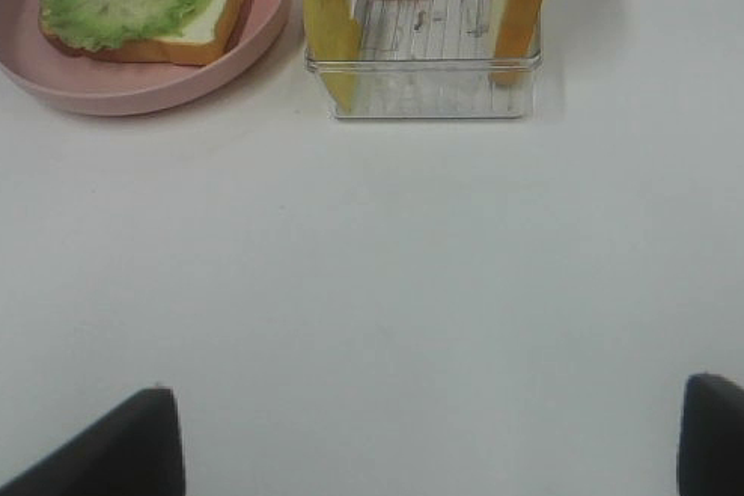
Question: Along the approach axis only, how far from the fingertips to the bread at column 204, row 39?
Answer: 383 mm

Question: The bread at column 204, row 39: lateral and vertical shift needed to align the TCP?
Answer: 128 mm left, then 19 mm up

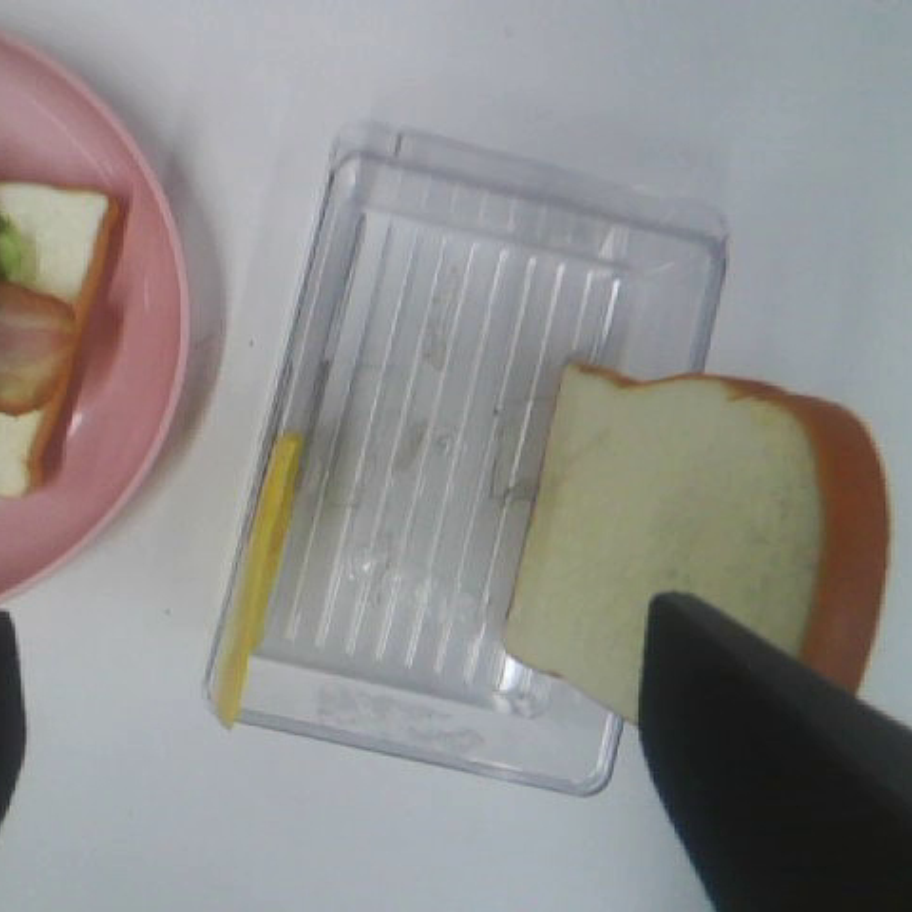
Question: Along the approach axis only, how far from the fingertips to the bread at column 719, row 489?
Answer: 125 mm

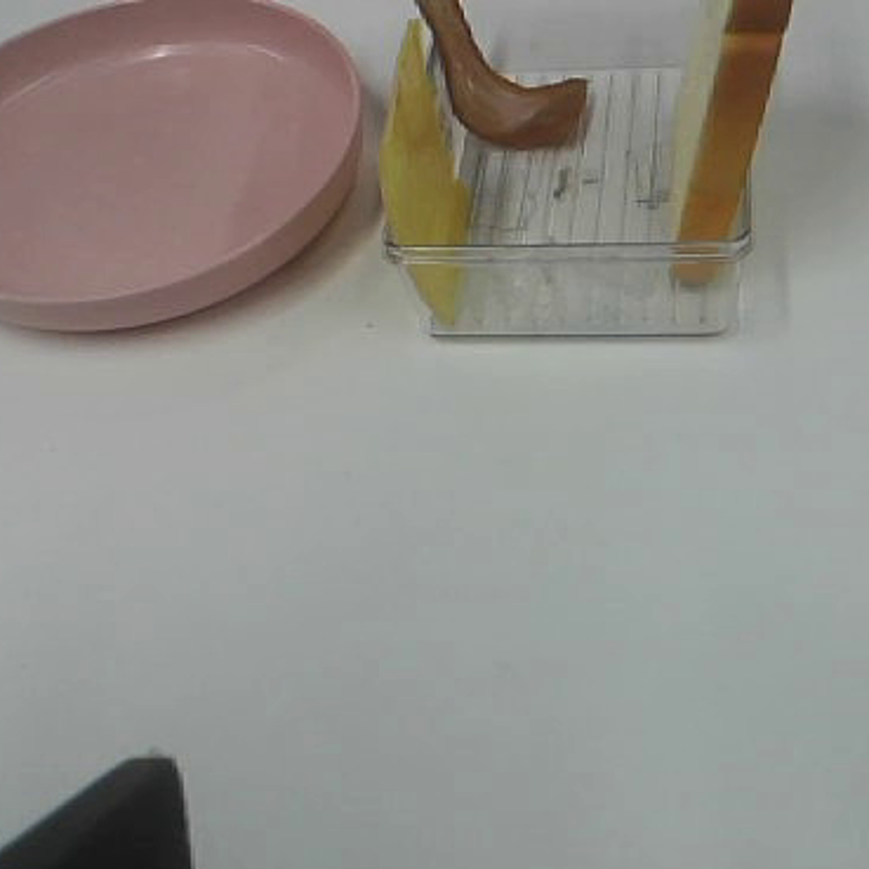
Question: Along the approach axis only, how far from the fingertips to the bread at column 738, row 45?
Answer: 302 mm

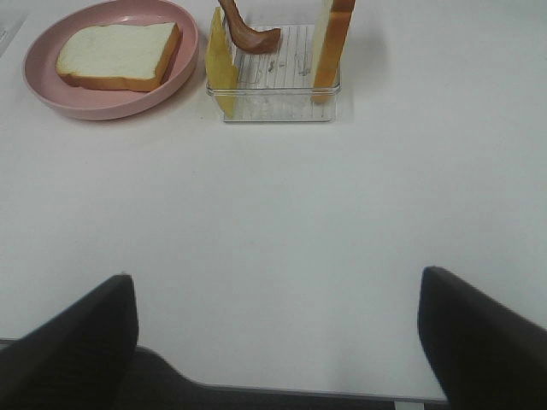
Question: Along the approach axis only, how far from the fingertips to the bread at column 114, row 55?
Answer: 414 mm

